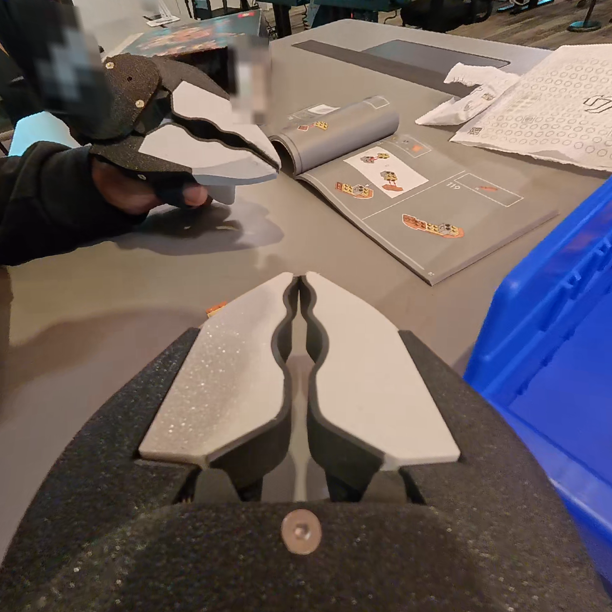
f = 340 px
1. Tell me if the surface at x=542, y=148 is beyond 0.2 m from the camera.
yes
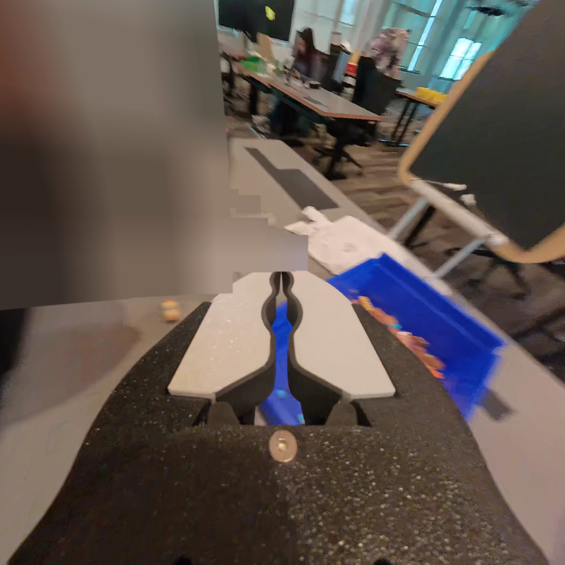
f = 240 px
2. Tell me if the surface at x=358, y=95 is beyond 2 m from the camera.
yes
